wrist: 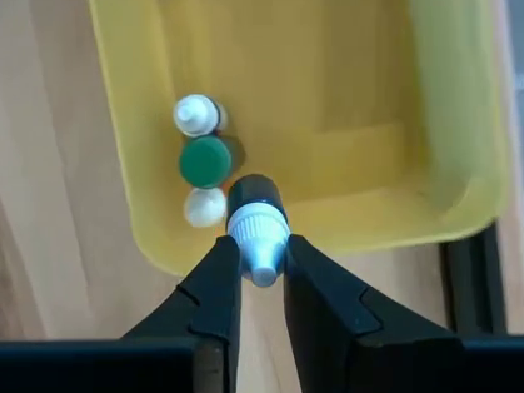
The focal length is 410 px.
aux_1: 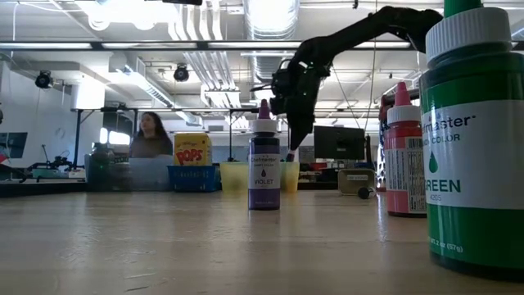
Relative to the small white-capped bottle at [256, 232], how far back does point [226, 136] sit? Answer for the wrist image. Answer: 10.0 centimetres
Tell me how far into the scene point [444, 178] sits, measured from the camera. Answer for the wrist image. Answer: 18.1 centimetres
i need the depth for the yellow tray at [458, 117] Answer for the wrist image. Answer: 16.2 centimetres
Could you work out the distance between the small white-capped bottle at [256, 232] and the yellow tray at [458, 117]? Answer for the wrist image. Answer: 10.5 centimetres
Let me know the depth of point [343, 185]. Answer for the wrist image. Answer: 20.4 centimetres
